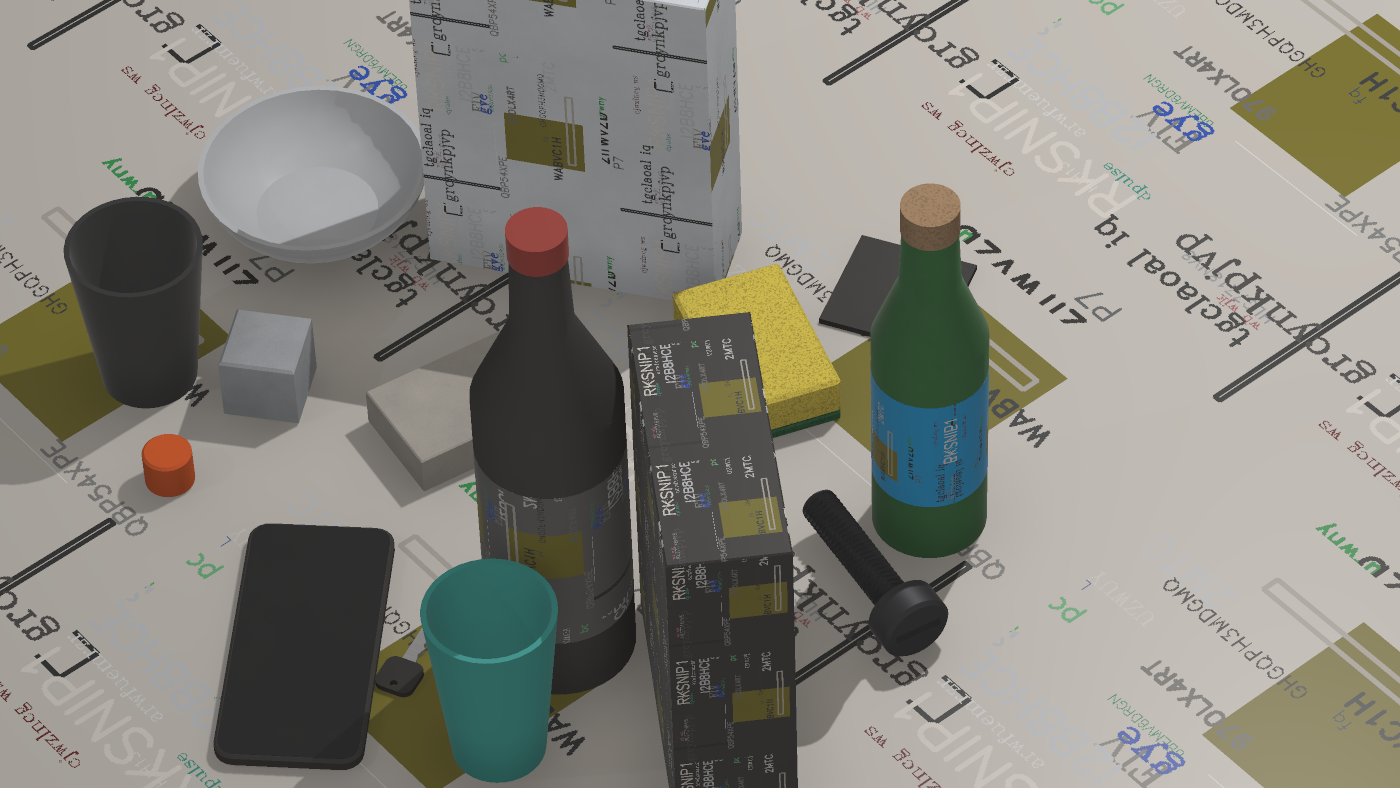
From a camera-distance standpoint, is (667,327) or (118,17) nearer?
(667,327)

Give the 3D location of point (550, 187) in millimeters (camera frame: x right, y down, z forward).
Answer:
(-79, -110, 3320)

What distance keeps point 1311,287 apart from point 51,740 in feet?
2.369

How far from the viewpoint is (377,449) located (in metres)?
3.295

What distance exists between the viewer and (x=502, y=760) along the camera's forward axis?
312.5cm

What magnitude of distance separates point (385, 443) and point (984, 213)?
359mm

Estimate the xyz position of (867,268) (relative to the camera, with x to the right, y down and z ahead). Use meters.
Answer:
(0.090, -0.068, 3.370)

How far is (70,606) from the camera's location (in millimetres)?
3227

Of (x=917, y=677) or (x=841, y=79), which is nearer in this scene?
(x=917, y=677)

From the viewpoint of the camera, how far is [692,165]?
10.761 feet

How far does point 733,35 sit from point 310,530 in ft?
1.118

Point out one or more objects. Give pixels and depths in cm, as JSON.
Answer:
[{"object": "key", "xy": [403, 670], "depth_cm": 318.8}, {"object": "bowl", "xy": [312, 173], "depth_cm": 342.8}]

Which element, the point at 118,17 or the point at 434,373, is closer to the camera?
the point at 434,373

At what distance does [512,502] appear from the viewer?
121.14 inches

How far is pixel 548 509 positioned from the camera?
3.074m

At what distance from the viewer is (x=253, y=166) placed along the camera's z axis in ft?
11.225

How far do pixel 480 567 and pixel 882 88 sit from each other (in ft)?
1.618

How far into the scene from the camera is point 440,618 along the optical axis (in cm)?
310.5
